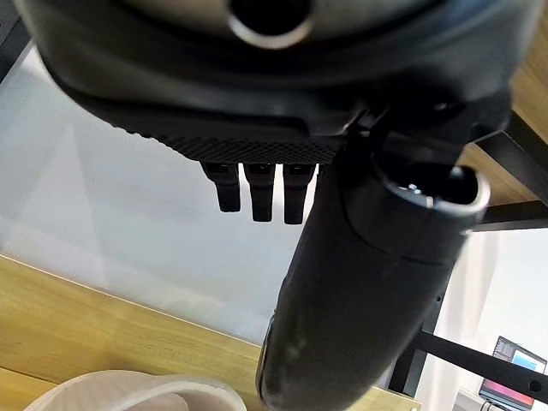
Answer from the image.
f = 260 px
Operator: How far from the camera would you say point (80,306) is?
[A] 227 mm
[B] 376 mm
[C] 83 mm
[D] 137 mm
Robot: [A] 227 mm
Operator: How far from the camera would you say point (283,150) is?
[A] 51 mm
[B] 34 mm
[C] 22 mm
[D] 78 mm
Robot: [D] 78 mm
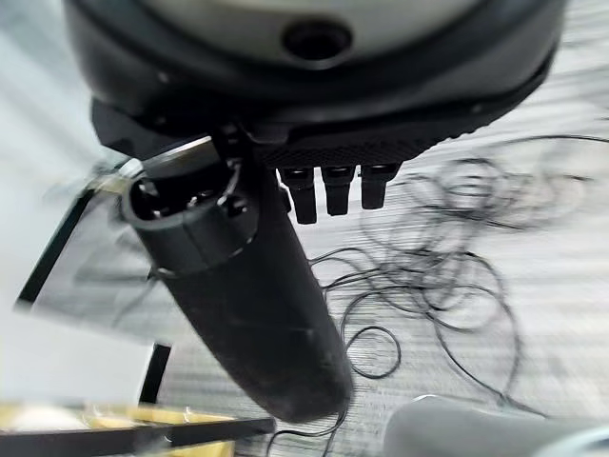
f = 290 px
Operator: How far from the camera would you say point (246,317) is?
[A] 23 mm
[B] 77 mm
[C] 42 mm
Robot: [B] 77 mm
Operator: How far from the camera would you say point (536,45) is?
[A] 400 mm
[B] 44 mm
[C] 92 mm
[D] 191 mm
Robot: [B] 44 mm
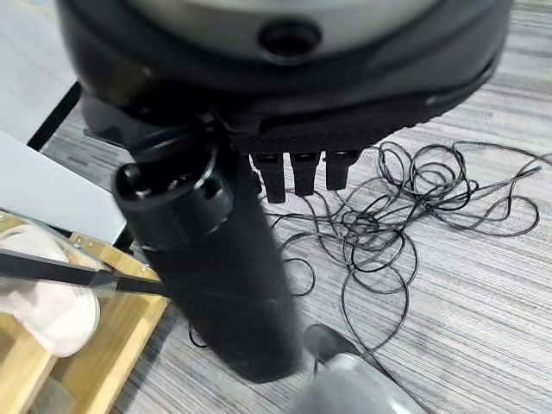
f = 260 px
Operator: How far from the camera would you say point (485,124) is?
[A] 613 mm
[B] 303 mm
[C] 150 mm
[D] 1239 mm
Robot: [A] 613 mm
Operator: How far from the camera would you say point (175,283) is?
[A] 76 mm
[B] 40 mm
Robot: [A] 76 mm
